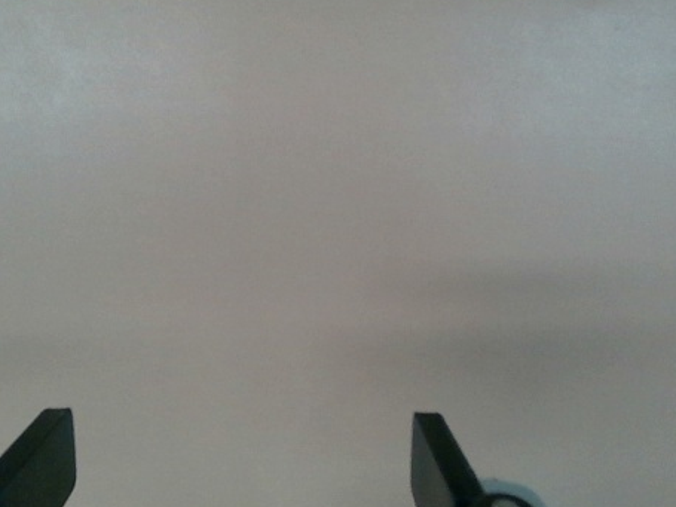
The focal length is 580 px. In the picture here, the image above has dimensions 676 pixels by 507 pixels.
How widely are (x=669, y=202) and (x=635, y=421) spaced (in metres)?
0.24

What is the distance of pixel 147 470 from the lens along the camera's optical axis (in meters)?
0.62

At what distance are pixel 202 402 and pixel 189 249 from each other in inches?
6.57

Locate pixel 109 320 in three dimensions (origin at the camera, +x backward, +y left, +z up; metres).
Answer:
(-0.589, 0.240, -0.070)

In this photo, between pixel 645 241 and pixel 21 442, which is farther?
pixel 645 241

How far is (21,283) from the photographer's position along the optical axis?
572 mm

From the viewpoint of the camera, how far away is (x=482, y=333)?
633mm

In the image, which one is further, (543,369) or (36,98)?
(543,369)

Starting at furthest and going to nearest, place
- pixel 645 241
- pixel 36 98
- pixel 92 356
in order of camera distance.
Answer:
pixel 645 241, pixel 92 356, pixel 36 98

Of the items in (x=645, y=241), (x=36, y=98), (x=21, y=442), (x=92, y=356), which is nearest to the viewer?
(x=21, y=442)

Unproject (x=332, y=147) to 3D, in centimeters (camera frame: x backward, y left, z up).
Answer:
(-58.0, 0.7, 10.7)

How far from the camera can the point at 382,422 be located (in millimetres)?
641

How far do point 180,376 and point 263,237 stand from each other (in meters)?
0.17

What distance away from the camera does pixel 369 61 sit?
0.57 meters

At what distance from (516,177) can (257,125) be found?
27.1 cm

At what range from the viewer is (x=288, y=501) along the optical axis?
25.48 inches

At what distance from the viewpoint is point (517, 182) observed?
0.61 meters

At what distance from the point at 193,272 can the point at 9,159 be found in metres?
0.22

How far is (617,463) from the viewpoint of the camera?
0.68 meters

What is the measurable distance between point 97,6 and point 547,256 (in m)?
0.52

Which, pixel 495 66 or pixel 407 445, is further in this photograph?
pixel 407 445

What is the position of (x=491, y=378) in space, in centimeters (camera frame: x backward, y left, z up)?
(-64.4, -16.3, -13.3)

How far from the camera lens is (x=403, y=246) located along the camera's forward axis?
607mm
